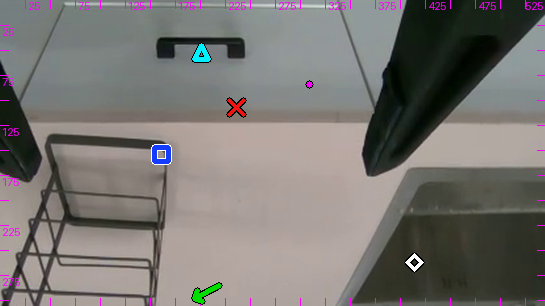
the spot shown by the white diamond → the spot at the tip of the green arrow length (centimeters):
40.8
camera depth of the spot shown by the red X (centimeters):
44.1
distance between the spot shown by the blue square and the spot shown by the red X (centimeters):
9.0
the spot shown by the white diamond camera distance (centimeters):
83.3
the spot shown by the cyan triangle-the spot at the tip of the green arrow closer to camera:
spot shown by the cyan triangle
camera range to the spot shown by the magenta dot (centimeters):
47.3
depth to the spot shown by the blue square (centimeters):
43.2
